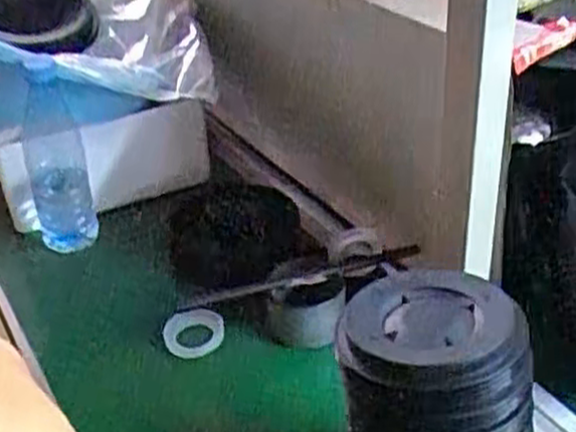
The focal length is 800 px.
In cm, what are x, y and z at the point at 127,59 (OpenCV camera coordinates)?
(-18.1, -17.6, 90.2)

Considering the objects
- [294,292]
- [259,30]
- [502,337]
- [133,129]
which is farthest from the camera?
[133,129]

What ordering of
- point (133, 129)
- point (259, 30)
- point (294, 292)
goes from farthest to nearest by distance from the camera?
point (133, 129)
point (259, 30)
point (294, 292)

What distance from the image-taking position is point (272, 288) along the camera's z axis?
0.744m

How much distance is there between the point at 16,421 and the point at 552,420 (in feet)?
1.434

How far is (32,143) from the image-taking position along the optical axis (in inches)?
34.04

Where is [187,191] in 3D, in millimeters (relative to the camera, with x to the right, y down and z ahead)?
(-125, -31, 995)

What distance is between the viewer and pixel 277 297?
0.750 meters

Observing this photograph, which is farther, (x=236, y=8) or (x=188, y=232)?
(x=188, y=232)

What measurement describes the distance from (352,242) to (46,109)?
35.0 cm

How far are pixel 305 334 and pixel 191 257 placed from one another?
331 millimetres

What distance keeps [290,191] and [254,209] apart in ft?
0.195

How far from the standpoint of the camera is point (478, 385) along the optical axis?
1.577 ft

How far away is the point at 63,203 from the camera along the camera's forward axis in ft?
2.992

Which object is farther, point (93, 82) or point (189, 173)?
point (189, 173)

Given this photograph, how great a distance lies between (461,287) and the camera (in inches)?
21.18

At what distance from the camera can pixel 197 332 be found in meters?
0.791

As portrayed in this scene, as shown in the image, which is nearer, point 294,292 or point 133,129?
point 294,292

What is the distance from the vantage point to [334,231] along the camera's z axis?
895 mm

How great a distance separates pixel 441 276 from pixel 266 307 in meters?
0.230

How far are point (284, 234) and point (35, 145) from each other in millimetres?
301

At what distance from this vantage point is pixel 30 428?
35.9 cm

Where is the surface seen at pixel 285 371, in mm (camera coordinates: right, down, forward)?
(-2, 152, 781)
